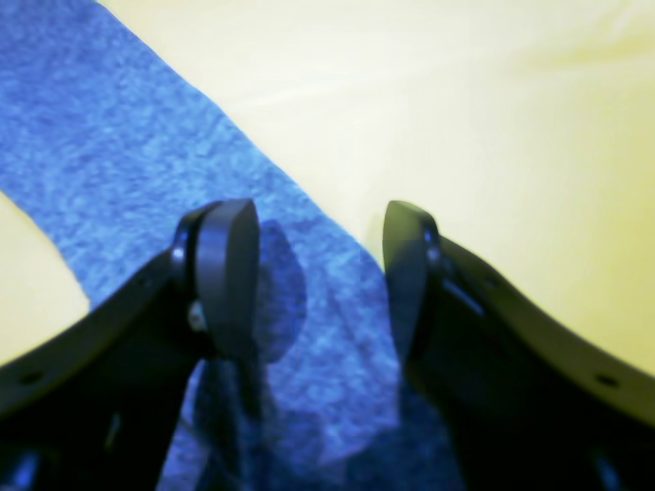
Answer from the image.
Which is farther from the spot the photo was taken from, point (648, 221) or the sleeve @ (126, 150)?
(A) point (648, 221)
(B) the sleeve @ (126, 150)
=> (B) the sleeve @ (126, 150)
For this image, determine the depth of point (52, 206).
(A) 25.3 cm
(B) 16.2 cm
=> (B) 16.2 cm
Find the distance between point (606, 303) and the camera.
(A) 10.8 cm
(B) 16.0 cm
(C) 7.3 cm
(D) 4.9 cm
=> (A) 10.8 cm
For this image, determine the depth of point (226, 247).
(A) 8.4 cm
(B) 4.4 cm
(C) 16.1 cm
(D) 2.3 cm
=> (A) 8.4 cm
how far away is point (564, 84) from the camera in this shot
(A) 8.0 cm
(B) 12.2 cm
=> (B) 12.2 cm
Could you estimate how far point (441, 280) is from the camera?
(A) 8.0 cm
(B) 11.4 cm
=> (A) 8.0 cm
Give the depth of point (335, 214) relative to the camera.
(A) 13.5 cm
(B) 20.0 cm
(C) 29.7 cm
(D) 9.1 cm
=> (A) 13.5 cm
